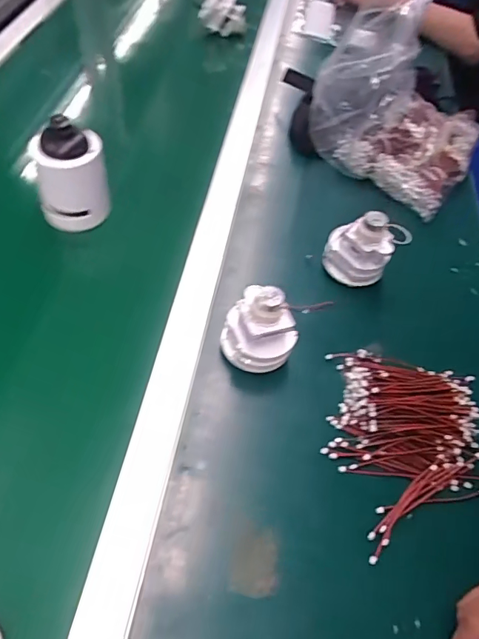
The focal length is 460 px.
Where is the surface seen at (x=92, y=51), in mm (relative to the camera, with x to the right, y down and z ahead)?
(-419, -760, 1307)

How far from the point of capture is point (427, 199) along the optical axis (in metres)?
0.635

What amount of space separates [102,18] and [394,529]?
135.5 centimetres

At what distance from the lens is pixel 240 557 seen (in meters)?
0.374

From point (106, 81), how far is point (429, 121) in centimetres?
107.1

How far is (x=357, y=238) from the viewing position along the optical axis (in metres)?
0.517

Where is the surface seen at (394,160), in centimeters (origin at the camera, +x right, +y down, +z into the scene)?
(21.2, -21.9, 64.3)

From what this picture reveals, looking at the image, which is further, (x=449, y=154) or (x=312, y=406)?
(x=449, y=154)

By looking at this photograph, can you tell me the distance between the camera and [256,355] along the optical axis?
0.438 metres

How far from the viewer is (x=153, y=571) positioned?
35.8 cm

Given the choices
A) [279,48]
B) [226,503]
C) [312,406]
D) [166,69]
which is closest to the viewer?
[226,503]

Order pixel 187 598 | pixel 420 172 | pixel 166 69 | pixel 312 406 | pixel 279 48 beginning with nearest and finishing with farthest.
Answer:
pixel 187 598 → pixel 312 406 → pixel 420 172 → pixel 279 48 → pixel 166 69

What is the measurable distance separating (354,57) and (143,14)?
2.093 feet

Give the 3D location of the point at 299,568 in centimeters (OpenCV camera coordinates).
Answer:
(4.9, 20.2, 37.3)

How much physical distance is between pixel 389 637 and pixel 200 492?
7.15 inches

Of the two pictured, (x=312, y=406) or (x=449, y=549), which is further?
(x=312, y=406)

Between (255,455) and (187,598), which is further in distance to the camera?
(255,455)

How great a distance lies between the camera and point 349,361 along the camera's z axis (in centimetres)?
48.0

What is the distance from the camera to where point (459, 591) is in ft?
1.203

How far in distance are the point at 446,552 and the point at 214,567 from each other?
19.1cm

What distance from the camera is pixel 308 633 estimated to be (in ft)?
1.146

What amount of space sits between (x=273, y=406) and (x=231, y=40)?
2.660ft

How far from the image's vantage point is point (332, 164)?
2.260 feet
